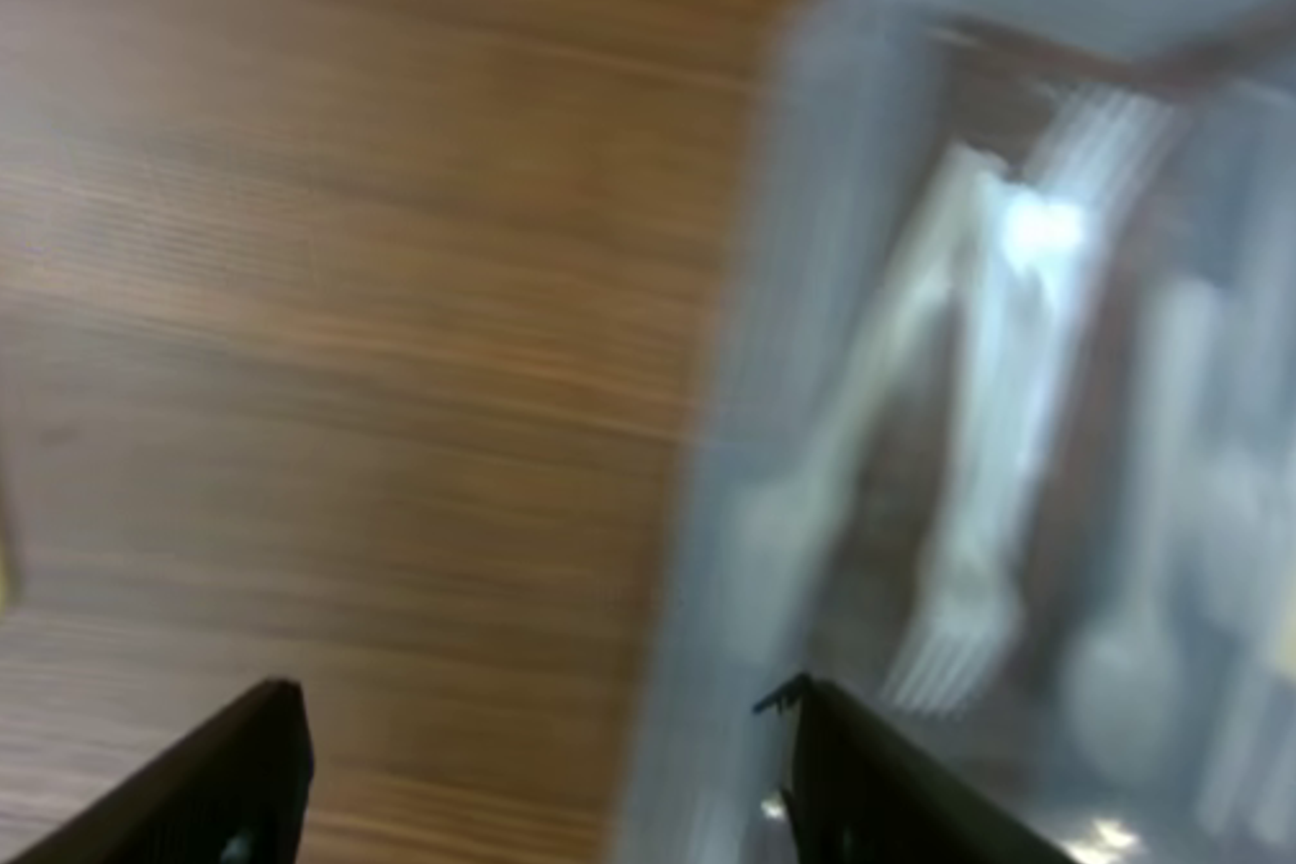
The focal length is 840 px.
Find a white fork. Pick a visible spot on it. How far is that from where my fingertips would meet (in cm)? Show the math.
Where the fingertips would meet: at (548, 719), depth ≈ 9.5 cm
White fork: at (1096, 160), depth ≈ 26.1 cm
Ahead = object depth − fingertip depth = 26.1 − 9.5 = 16.6 cm
Right of the fingertips ≈ 17.1 cm
Down from the fingertips ≈ -11.7 cm
Straight-line distance = √(ahead² + right² + down²) = √(16.6² + 17.1² + (-11.7)²) = 26.5 cm
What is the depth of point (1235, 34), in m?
0.261
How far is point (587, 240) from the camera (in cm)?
24.9
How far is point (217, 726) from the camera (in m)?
0.079
